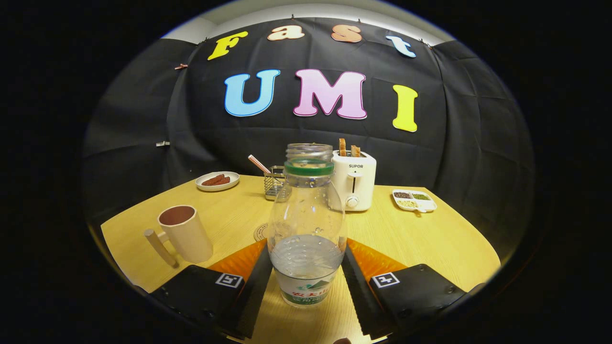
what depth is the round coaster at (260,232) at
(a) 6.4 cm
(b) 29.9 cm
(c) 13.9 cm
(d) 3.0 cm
(b) 29.9 cm

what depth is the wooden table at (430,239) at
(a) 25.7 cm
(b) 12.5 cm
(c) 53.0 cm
(a) 25.7 cm

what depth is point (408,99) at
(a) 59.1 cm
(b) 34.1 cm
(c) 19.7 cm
(a) 59.1 cm

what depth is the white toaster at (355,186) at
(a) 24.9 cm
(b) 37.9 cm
(b) 37.9 cm

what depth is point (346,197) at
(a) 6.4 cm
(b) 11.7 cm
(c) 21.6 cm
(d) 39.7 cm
(d) 39.7 cm

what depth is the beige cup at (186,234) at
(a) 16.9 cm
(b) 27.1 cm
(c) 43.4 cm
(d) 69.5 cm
(a) 16.9 cm

